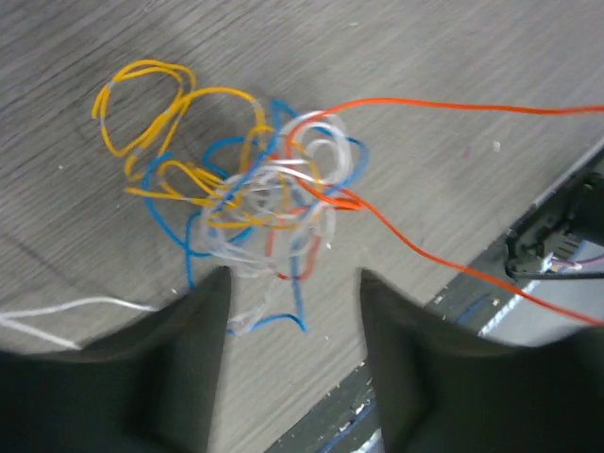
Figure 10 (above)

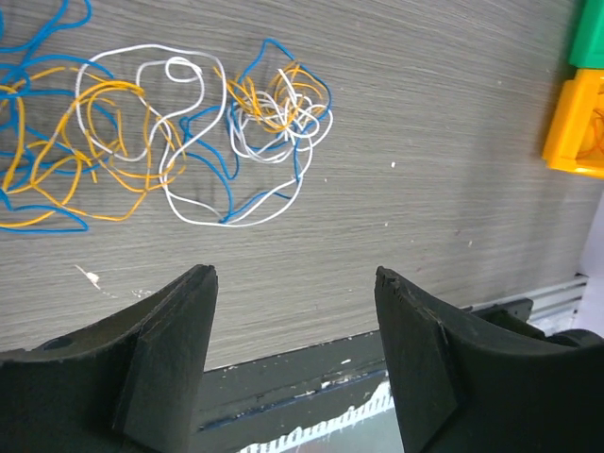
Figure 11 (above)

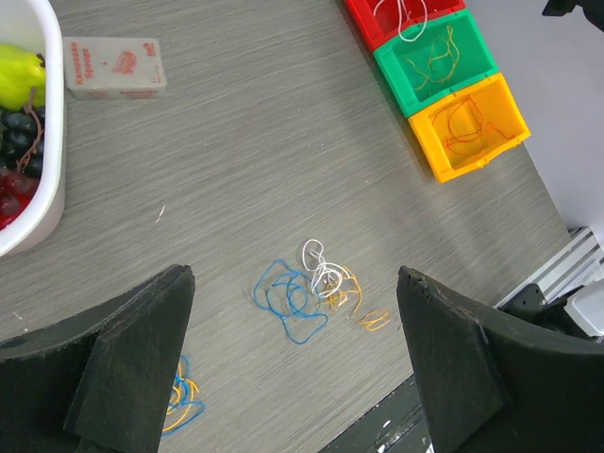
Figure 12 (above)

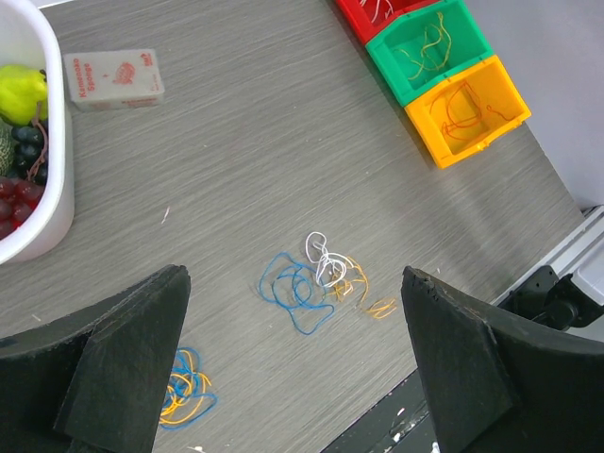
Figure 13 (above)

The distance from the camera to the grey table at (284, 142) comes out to 55.9 centimeters.
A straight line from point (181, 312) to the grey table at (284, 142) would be 44.9 centimeters long.
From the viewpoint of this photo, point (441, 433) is 11.0 centimeters away.
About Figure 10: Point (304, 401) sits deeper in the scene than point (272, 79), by 11.8 centimeters.
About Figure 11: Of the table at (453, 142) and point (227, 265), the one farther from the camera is the table at (453, 142).
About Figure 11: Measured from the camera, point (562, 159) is 46.4 centimeters away.
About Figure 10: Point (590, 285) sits 52.7 centimeters from the camera.
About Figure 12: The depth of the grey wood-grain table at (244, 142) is 52.4 centimeters.
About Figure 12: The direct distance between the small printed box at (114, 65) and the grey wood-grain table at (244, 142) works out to 18.5 centimeters.
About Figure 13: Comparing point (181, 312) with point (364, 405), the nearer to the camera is point (181, 312).
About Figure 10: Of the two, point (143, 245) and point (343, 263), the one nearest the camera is point (143, 245).
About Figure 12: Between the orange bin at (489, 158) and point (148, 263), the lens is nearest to point (148, 263).
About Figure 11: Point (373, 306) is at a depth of 41.4 centimeters.
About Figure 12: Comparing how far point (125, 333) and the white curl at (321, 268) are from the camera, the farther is the white curl at (321, 268).
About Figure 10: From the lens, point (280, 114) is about 17.9 centimeters away.
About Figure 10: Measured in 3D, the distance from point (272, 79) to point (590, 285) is 57.7 centimeters.
